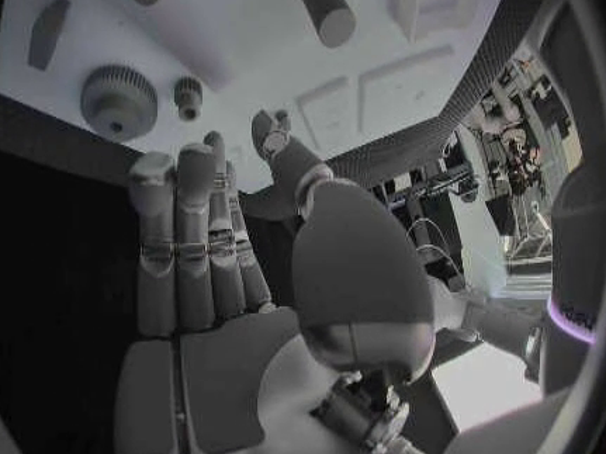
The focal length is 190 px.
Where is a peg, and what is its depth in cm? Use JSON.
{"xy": [325, 2], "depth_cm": 5.6}
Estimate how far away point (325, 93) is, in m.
0.16
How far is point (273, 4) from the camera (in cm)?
8.1
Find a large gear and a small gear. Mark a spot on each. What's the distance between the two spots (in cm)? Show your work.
Large gear: at (120, 97), depth ≈ 9.6 cm
Small gear: at (190, 93), depth ≈ 11.8 cm
Difference across the image ≈ 4.5 cm
Depth difference = 11.8 - 9.6 = 2.2 cm
Distance = √(difference across the image² + depth difference²) = √(4.5² + 2.2²) = 5.0 cm
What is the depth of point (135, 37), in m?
0.08
